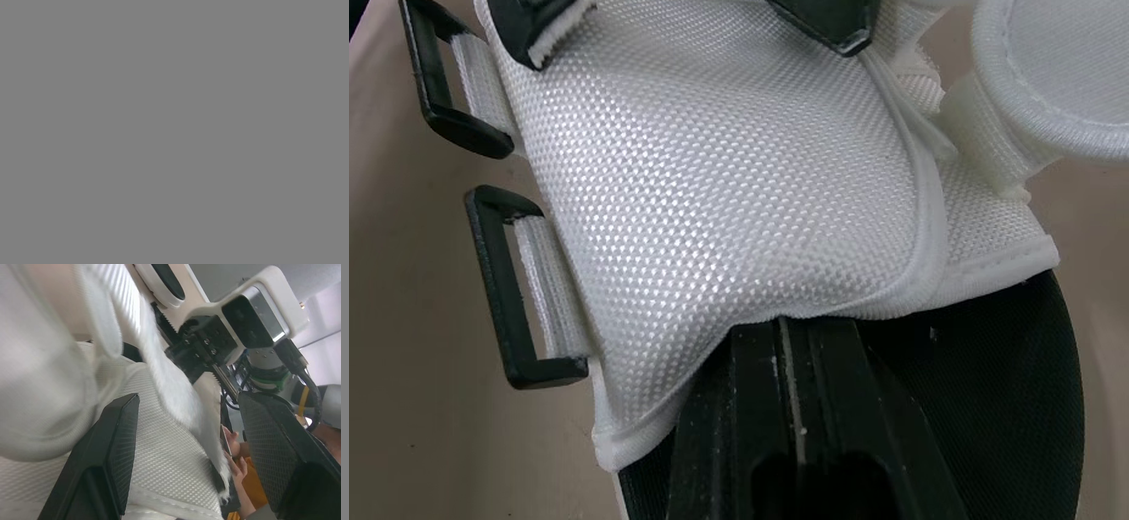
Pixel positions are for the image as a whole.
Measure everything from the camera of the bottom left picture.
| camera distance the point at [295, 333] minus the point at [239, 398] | 3.3 cm |
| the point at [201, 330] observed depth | 16.8 cm |
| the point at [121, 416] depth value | 7.1 cm |
